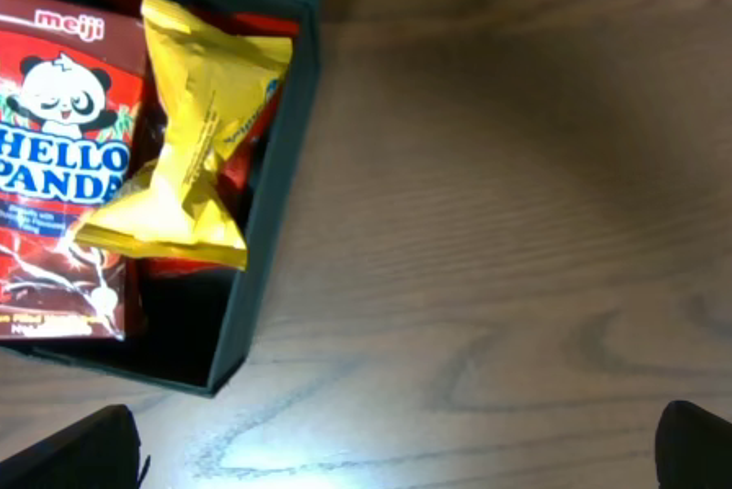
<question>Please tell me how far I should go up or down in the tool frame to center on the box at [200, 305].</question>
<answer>The up/down offset of the box at [200, 305] from the tool axis, in the gripper frame, is 0.083 m down.</answer>
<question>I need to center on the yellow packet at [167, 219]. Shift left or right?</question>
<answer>The side of the gripper that the yellow packet at [167, 219] is on is the left.</answer>
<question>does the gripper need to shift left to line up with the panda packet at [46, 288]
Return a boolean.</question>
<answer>True</answer>
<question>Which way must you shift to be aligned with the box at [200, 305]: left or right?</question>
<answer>Compared with the jaws, the box is off to the left.</answer>
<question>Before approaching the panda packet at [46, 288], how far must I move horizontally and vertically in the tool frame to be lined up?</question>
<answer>Aligning the claw with the panda packet at [46, 288] in gripper coordinates takes 0.144 m to the left and 0.035 m down.</answer>
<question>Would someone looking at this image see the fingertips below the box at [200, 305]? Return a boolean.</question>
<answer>True.</answer>
